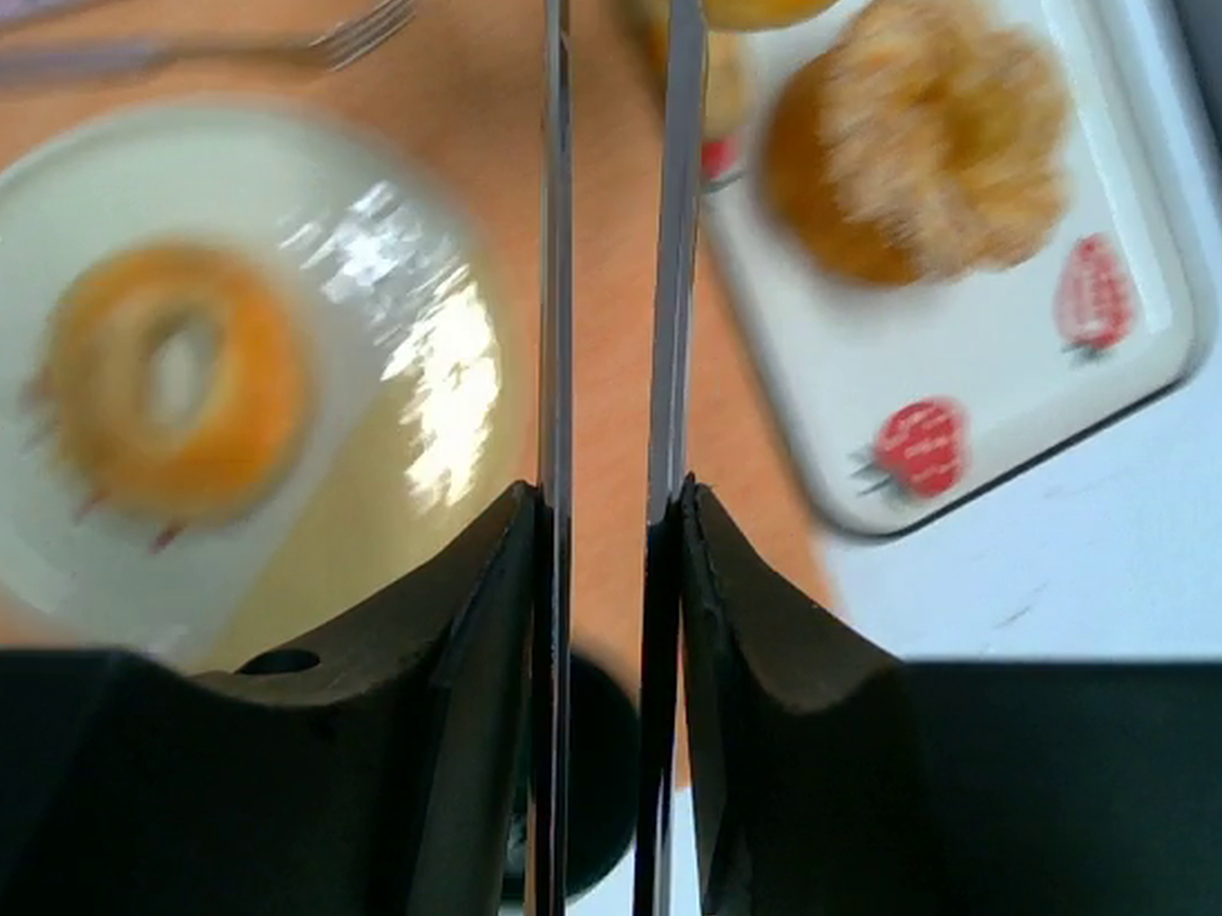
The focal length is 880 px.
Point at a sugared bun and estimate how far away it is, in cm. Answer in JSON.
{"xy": [917, 126], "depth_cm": 35.1}
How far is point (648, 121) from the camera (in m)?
0.377
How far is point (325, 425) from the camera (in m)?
0.334
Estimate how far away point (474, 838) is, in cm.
8.8
